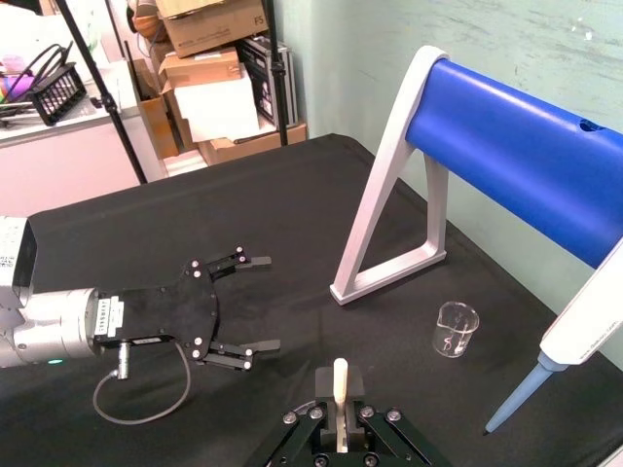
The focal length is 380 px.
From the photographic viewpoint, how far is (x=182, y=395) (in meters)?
0.385

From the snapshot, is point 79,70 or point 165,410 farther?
point 79,70

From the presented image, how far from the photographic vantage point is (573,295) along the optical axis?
0.699m

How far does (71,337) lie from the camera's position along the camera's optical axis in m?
0.293

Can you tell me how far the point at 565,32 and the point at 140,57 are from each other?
6.995 ft

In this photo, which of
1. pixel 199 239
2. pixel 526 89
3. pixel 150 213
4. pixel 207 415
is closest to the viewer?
pixel 207 415

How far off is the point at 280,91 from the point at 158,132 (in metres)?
1.234

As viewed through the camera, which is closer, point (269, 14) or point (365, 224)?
point (365, 224)

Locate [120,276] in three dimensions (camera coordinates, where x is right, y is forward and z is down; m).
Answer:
(-0.258, 0.505, 0.049)

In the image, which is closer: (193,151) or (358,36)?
(358,36)

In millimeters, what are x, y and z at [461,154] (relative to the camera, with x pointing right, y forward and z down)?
(112, 291, -65)

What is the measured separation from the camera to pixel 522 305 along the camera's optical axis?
454mm

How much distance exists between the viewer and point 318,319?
1.463 feet

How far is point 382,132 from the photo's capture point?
114.1 cm

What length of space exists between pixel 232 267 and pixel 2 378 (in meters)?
0.291

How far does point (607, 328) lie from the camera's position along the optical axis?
204 millimetres

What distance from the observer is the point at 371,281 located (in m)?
0.466

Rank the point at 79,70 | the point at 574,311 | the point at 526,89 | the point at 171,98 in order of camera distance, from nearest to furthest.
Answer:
the point at 574,311 < the point at 526,89 < the point at 79,70 < the point at 171,98

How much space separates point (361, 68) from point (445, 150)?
0.929 m

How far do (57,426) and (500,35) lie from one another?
0.861 metres

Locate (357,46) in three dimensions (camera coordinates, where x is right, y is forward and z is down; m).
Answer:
(0.123, 1.102, -0.560)

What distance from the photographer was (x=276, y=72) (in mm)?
954

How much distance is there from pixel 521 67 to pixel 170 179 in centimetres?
64.3
